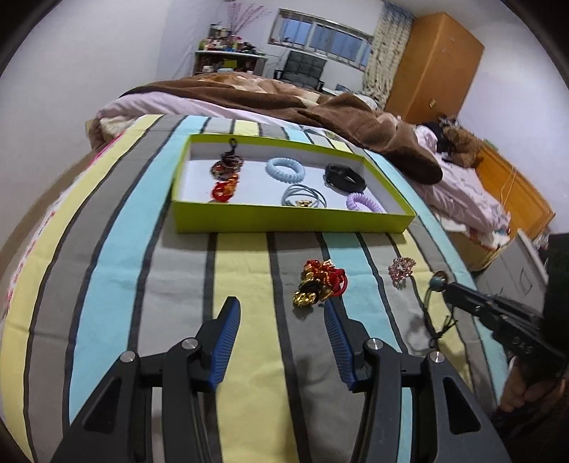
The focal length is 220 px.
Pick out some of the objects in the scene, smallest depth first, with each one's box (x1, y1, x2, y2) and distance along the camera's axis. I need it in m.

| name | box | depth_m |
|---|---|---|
| red gold hair tie | [293, 260, 348, 307] | 0.162 |
| green shallow box | [172, 134, 415, 233] | 0.171 |
| red gold hair tie | [212, 173, 239, 203] | 0.199 |
| pink beaded brooch | [388, 257, 416, 286] | 0.213 |
| light blue coil bracelet | [281, 184, 327, 208] | 0.253 |
| light blue coil bracelet | [266, 158, 305, 184] | 0.266 |
| purple coil hair tie | [346, 193, 386, 213] | 0.269 |
| black hair tie | [324, 164, 366, 193] | 0.278 |
| brown blanket | [124, 73, 442, 184] | 0.681 |
| black office chair | [273, 51, 327, 92] | 1.873 |

